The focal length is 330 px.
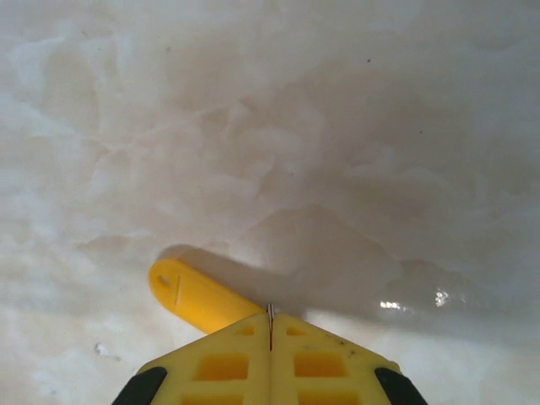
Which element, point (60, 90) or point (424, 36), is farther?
point (60, 90)

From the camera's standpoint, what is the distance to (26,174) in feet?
0.38

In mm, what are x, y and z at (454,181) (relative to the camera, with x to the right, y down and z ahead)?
(47, -6, 84)

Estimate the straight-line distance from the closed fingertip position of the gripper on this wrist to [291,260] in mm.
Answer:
21

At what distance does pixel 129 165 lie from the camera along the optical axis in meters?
0.10

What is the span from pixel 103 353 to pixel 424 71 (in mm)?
147

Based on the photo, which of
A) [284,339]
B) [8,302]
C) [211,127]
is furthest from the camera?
[8,302]

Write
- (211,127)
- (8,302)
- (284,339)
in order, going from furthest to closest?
(8,302) > (211,127) > (284,339)

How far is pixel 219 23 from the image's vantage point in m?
0.09

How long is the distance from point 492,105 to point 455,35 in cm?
1.9

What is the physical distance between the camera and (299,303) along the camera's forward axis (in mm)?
104

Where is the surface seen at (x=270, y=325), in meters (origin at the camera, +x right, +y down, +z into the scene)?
(0.000, 0.030, 0.083)

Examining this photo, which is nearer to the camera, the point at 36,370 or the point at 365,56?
the point at 365,56

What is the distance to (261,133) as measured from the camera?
0.304 feet

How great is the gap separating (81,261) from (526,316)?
14.3 cm

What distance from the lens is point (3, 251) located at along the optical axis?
0.422ft

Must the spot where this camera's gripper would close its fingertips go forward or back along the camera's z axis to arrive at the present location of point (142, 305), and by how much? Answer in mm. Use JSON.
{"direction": "forward", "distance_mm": 26}

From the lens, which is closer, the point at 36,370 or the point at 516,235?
the point at 516,235

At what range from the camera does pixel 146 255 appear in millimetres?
113

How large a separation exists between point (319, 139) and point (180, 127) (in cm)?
4.1

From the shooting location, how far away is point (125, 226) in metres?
0.11

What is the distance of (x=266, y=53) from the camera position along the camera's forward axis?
0.09 metres

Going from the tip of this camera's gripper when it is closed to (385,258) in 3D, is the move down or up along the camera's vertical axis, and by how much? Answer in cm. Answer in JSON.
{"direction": "up", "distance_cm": 2.0}

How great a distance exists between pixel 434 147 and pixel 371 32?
32 millimetres

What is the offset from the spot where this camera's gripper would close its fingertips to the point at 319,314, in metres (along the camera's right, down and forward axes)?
(0.015, -0.002, 0.010)

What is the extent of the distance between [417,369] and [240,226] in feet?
0.23

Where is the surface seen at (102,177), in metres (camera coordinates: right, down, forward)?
(-0.055, -0.009, 0.109)
